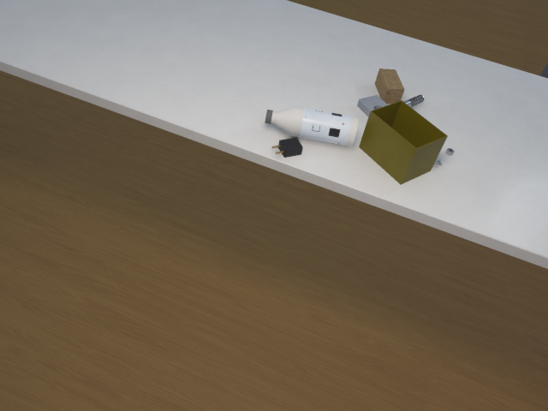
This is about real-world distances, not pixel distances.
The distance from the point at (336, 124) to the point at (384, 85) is 25.6 cm.
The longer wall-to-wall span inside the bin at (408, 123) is 13.2 cm.
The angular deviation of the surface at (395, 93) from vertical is 1 deg.
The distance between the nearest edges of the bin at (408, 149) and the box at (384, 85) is 12.8 cm.
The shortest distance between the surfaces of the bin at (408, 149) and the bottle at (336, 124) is 1.8 cm.
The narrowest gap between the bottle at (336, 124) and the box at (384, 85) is 16.9 cm.
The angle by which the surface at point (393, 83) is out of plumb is 90 deg.
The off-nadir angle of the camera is 44 deg.
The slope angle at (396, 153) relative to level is 90 deg.
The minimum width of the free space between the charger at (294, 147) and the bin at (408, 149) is 14.1 cm.
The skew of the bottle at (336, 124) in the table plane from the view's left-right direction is 7 deg.
